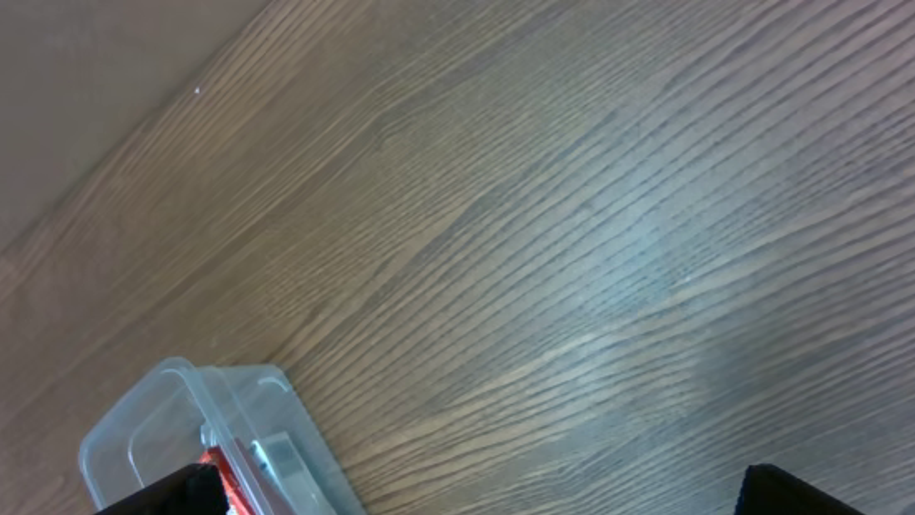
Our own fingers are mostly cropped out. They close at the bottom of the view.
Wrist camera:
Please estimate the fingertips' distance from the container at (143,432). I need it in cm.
44.6
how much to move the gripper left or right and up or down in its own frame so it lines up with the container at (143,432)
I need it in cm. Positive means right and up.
-27.4, -21.3
